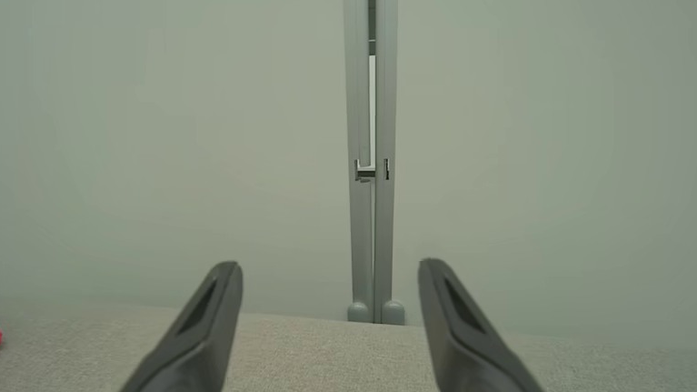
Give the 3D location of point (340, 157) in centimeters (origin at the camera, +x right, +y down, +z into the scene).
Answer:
(-1.2, -5.9, 71.6)

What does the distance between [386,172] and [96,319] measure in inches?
17.88

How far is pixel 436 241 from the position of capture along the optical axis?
0.73 metres

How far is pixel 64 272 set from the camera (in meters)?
0.83

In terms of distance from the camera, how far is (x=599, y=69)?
618mm

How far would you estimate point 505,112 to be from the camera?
0.66 m

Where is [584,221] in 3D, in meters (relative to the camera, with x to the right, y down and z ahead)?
(0.341, 0.038, 0.671)

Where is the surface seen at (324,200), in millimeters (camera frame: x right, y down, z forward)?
(-38, 8, 736)

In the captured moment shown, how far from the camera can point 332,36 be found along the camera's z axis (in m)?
0.67

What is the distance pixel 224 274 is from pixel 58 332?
0.48 m

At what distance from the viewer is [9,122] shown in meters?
0.77

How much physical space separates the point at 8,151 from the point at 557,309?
3.243 ft

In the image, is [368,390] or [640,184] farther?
[640,184]

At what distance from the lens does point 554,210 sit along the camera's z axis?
0.68m

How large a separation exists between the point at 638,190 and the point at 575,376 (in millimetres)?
351

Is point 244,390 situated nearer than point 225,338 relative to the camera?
No

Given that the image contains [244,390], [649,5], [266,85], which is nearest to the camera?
[244,390]

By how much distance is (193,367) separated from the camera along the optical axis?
77mm

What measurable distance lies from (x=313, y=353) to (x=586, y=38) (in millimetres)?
526

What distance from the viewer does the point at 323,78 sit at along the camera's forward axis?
689 mm

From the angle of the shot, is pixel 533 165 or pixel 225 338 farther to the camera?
pixel 533 165

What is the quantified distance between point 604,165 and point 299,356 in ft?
1.64

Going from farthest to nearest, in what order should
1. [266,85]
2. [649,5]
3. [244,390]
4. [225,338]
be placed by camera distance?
[266,85] → [649,5] → [244,390] → [225,338]
